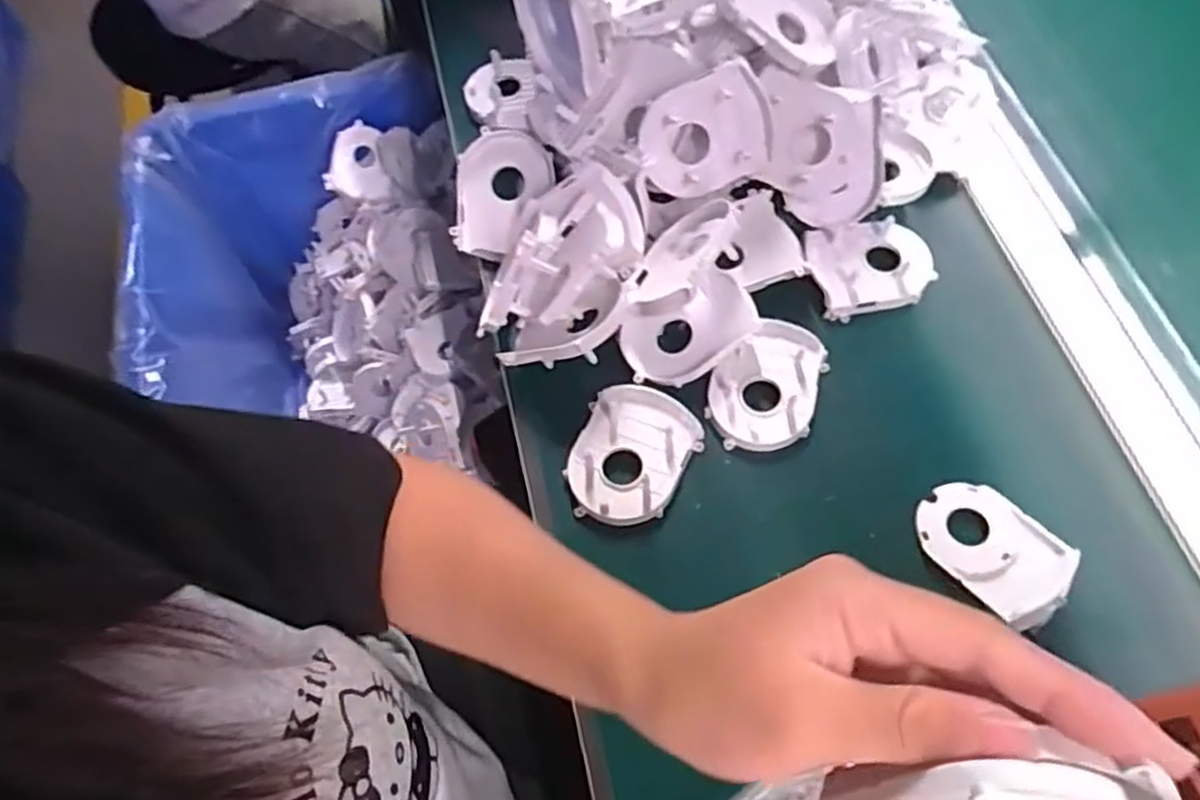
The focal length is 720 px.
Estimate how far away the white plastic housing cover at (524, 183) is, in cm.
49.4
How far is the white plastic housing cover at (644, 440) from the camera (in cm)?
43.3
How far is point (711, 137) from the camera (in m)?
0.439
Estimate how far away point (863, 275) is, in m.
0.466
